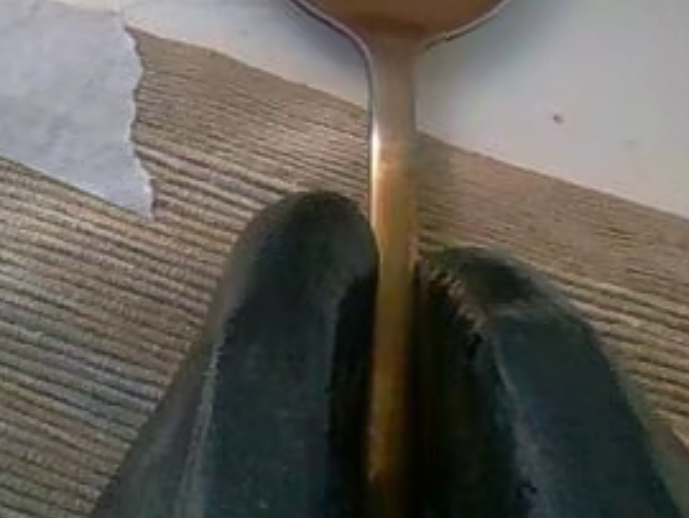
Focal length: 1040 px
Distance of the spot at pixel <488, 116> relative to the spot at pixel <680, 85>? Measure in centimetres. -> about 2.5 centimetres
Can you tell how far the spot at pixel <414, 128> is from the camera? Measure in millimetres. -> about 117 millimetres
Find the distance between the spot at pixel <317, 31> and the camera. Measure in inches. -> about 4.7 inches
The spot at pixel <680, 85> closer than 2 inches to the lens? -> nope
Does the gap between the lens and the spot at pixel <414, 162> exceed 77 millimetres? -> yep
